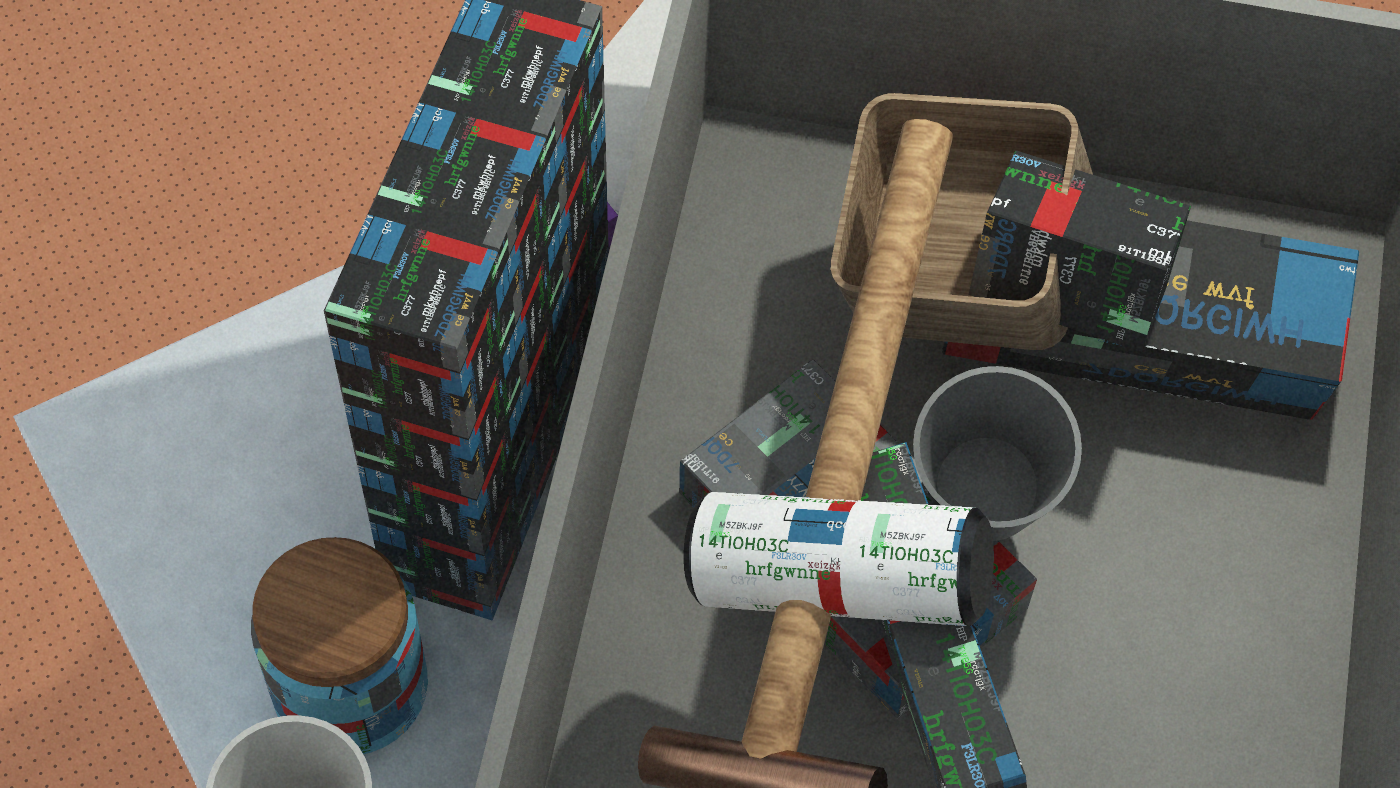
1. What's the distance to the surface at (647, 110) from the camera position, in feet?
About 4.1 ft from the camera.
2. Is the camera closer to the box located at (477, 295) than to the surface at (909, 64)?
Yes.
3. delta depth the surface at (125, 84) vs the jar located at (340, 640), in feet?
3.3 ft.
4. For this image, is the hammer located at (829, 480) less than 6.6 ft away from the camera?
Yes.
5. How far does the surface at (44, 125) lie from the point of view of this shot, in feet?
Somewhere near 7.2 ft.
